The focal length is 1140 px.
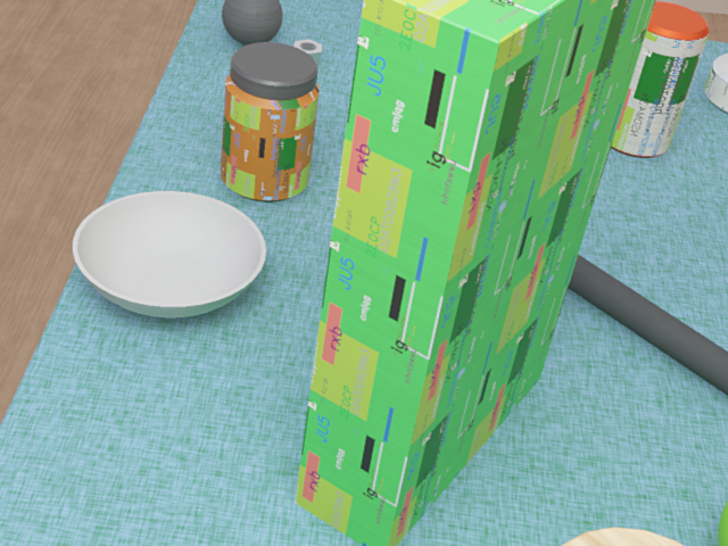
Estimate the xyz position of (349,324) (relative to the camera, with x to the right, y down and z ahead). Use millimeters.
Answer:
(-7, 25, 551)

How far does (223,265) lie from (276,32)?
1.121 ft

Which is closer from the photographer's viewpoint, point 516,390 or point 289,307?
point 516,390

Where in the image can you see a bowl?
(168, 253)

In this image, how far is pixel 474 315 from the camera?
0.563m

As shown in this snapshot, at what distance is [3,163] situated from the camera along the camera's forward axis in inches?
90.29

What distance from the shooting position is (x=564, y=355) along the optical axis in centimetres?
77.9

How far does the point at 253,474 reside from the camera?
66.0 cm

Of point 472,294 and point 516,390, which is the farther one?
point 516,390

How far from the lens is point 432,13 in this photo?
1.453ft

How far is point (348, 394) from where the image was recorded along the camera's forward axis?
1.888 ft

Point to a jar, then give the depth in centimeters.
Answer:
[269, 122], 82.5 centimeters

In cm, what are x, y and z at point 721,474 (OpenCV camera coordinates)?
(22.4, 12.6, 70.8)

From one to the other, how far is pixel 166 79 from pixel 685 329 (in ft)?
1.644

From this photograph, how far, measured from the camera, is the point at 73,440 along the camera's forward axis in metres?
0.663

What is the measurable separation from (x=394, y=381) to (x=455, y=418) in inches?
3.10

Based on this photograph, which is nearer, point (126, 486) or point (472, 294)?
point (472, 294)

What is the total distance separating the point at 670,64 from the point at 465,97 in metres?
0.545

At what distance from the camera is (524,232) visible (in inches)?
22.55
